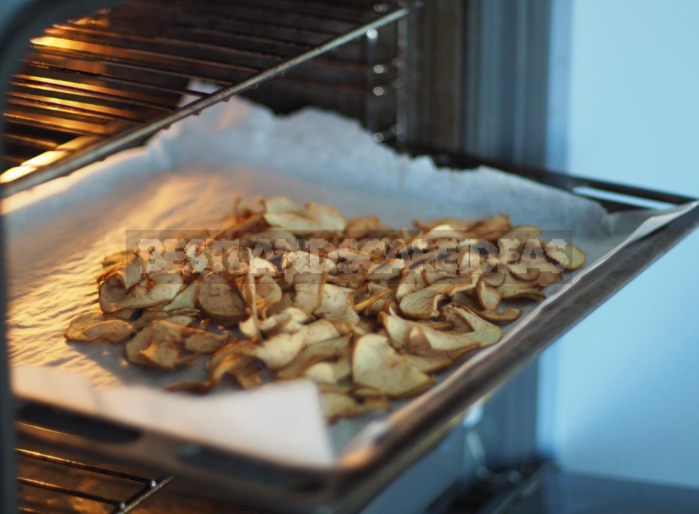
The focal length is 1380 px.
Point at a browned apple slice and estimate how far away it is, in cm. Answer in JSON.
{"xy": [165, 346], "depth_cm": 83.7}
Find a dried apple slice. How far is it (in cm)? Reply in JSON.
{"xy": [291, 343], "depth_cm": 82.1}
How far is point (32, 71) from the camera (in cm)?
94.7
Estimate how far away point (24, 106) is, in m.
0.933
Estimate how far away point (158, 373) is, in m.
0.828
